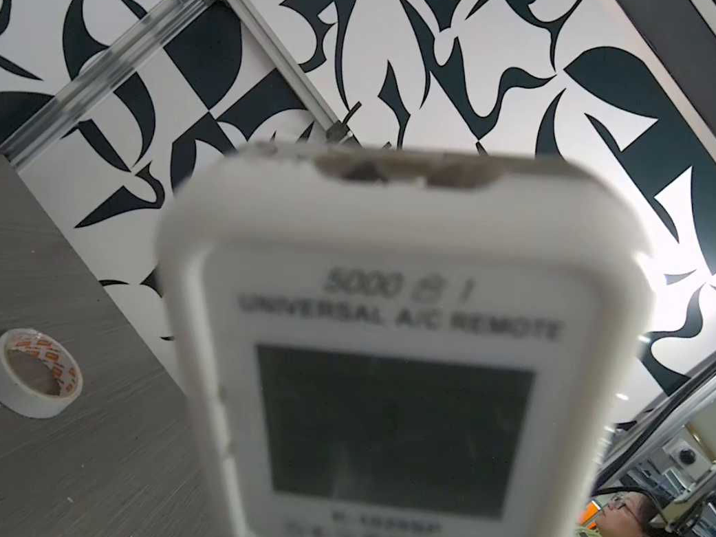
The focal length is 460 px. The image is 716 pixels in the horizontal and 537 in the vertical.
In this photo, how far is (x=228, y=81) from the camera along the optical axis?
2.649 feet

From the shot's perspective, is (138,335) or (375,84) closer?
(138,335)

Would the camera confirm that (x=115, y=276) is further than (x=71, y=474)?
Yes

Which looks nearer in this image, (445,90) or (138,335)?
(138,335)

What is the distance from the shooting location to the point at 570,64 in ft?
2.550

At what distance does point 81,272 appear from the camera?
28.49 inches

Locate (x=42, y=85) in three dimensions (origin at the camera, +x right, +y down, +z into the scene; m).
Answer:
(-0.495, -0.267, 0.756)

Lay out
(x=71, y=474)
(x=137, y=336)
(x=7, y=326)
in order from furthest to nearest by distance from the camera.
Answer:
(x=137, y=336), (x=7, y=326), (x=71, y=474)

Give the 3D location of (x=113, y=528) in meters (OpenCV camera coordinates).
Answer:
(-0.244, 0.245, 0.464)

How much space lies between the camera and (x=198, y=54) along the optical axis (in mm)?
811

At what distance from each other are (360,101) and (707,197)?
0.608 m

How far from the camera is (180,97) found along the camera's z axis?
2.664ft

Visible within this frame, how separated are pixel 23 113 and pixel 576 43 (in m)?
0.917

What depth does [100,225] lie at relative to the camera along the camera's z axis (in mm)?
813

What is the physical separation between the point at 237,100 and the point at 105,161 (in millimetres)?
248

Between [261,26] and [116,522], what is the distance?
68.7 centimetres

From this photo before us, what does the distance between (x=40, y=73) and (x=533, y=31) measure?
789mm

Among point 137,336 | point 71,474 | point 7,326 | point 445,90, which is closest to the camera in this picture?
point 71,474

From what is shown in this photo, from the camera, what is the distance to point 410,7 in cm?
79.2

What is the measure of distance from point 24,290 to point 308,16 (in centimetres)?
57.9

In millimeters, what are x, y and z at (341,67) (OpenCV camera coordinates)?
(-26, -317, 797)

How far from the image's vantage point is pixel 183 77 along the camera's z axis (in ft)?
2.664

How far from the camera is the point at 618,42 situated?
0.773 metres
